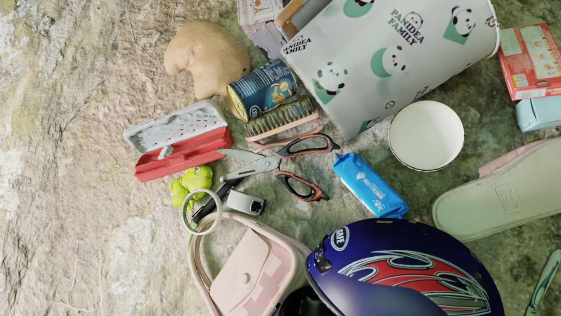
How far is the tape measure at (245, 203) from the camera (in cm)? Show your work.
Endpoints: (227, 197), (264, 209)
True size ≈ 7.0 cm
Apparent size = √((264 - 227)² + (209 - 197)²) = 39 px
Focal length ≈ 400 px
Depth = focal length · true size / apparent size = 400 · 7.0 / 39 = 71.8 cm
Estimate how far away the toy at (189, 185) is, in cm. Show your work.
Endpoints: (209, 166), (173, 205)
True size ≈ 10.3 cm
Apparent size = √((209 - 173)² + (205 - 166)²) = 53 px
Depth = focal length · true size / apparent size = 400 · 10.3 / 53 = 77.7 cm
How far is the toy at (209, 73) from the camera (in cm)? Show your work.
Endpoints: (183, 24), (240, 118)
True size ≈ 21.2 cm
Apparent size = √((240 - 183)² + (118 - 24)²) = 110 px
Depth = focal length · true size / apparent size = 400 · 21.2 / 110 = 77.1 cm
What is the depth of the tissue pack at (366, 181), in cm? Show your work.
Endpoints: (336, 153), (401, 218)
True size ≈ 15.3 cm
Apparent size = √((401 - 336)² + (218 - 153)²) = 92 px
Depth = focal length · true size / apparent size = 400 · 15.3 / 92 = 66.5 cm
